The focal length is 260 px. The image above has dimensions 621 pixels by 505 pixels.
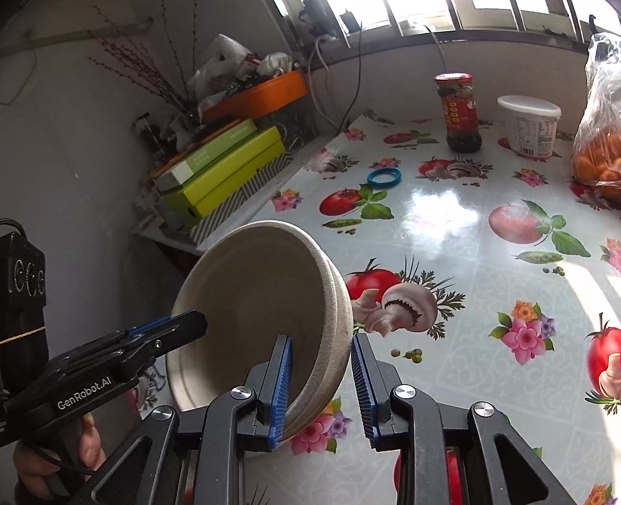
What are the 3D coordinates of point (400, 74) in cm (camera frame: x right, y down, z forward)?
(20.2, -42.0, 48.5)

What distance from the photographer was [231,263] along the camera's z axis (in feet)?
0.571

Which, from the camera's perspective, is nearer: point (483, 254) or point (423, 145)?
point (483, 254)

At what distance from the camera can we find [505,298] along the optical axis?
17.9 cm

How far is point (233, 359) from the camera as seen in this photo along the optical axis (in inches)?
6.63

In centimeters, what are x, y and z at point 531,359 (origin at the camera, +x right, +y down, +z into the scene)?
(16.5, 7.6, 13.3)

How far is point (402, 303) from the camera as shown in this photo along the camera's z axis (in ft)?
0.729

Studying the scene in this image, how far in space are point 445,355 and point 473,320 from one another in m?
0.040

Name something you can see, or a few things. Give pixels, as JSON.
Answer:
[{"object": "clear bag", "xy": [614, 145]}]

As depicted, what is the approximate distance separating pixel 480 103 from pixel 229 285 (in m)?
0.599

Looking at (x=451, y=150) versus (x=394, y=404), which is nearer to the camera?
(x=394, y=404)

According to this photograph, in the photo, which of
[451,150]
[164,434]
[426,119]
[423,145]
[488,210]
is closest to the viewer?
[164,434]

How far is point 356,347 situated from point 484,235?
0.220 meters

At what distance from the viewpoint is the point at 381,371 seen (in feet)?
0.283

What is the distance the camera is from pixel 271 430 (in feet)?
0.207

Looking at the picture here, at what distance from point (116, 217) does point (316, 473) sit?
1.110m

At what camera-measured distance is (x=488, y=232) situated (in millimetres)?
238

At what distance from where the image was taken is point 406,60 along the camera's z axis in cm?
44.9
